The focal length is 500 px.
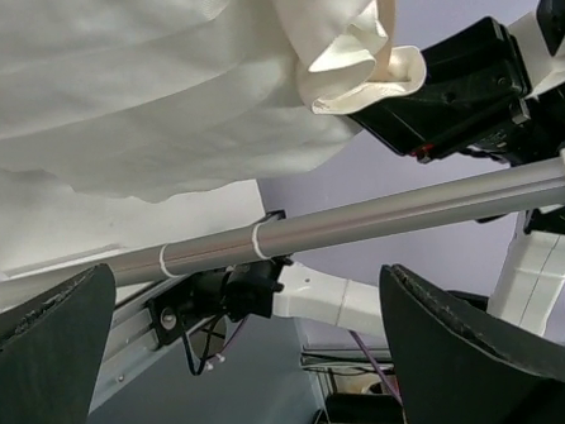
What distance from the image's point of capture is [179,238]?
725 millimetres

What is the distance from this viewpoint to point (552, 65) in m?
0.339

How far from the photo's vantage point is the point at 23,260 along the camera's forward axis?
502 mm

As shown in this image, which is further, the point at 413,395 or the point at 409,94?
the point at 409,94

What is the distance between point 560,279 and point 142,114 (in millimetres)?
426

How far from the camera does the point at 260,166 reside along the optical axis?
0.390 m

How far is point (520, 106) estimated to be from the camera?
34.4 centimetres

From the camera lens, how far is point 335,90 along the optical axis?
0.937 ft

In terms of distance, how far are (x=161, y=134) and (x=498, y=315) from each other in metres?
0.422

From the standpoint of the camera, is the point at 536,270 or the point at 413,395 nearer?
the point at 413,395

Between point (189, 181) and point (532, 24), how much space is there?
0.915 ft

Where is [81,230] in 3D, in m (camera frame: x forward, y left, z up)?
(0.572, 0.234, -0.022)

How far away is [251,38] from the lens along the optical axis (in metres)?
0.260

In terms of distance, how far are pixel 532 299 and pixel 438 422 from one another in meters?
0.479

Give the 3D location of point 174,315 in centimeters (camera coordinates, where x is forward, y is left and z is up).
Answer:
(68.0, 14.9, -14.3)

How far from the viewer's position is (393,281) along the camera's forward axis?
0.135 meters

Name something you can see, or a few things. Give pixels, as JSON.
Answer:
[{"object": "skirt", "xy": [91, 36]}]

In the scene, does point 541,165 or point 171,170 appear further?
point 171,170
